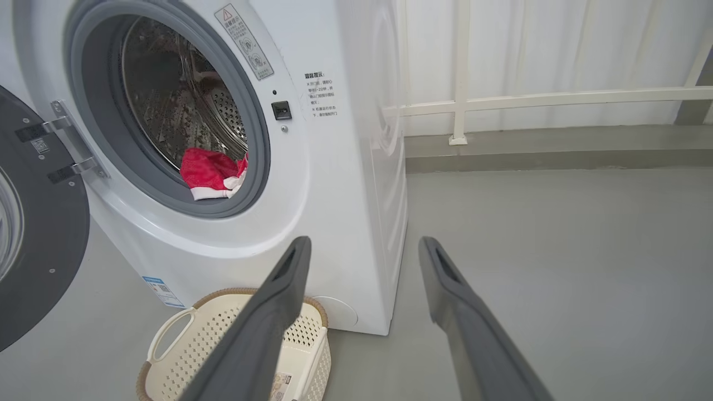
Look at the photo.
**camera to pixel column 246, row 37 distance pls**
30.5 centimeters.

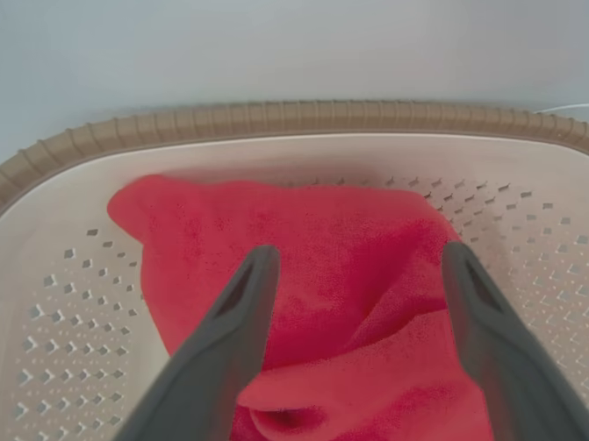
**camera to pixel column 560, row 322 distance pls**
20.1 centimeters.

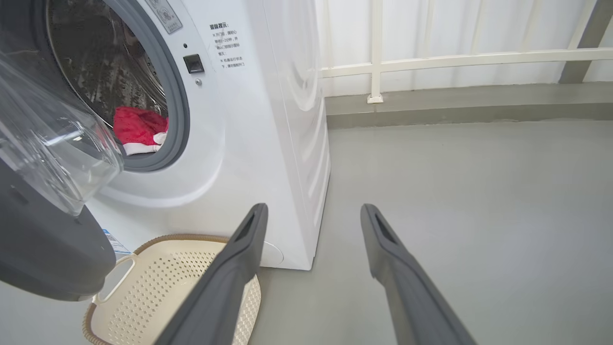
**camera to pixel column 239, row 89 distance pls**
29.4 centimeters.

